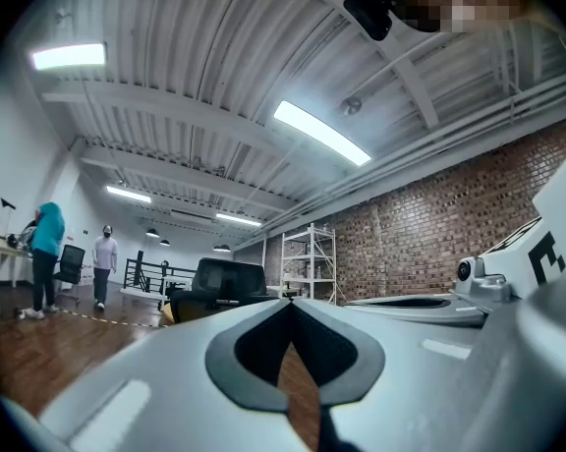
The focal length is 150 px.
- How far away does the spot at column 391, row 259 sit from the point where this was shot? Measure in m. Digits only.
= 1.83
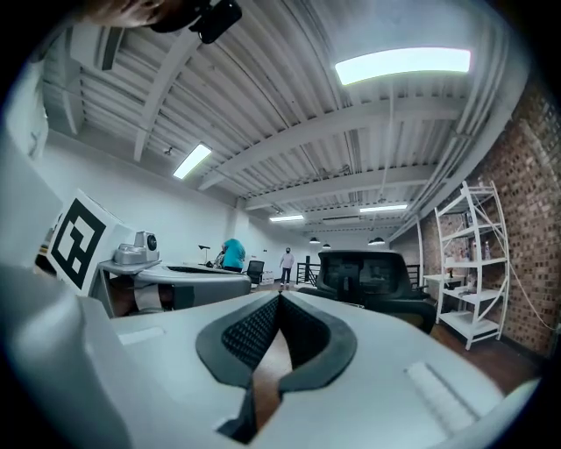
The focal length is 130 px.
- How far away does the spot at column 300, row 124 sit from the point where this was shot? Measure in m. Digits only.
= 1.63
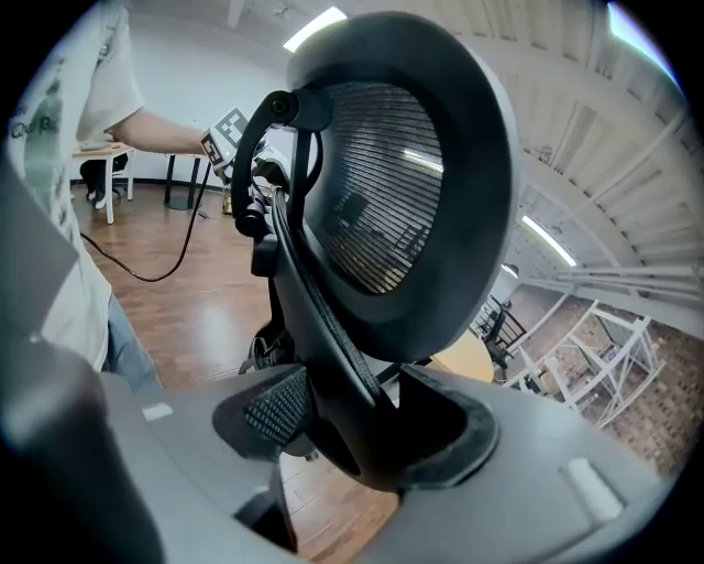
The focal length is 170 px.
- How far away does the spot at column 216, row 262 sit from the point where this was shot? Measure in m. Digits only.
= 1.30
